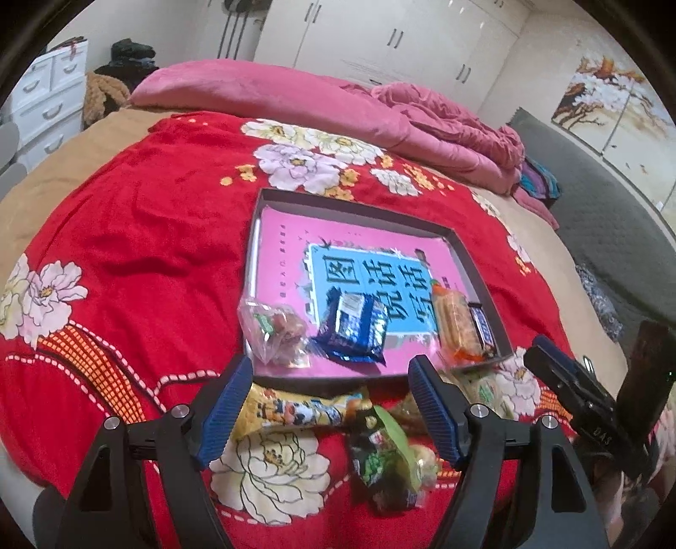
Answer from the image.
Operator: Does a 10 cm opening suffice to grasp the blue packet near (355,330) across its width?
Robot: Yes
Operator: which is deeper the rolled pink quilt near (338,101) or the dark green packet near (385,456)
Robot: The rolled pink quilt
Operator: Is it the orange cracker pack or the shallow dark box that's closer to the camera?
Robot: The orange cracker pack
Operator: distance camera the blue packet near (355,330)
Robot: 22.0 cm
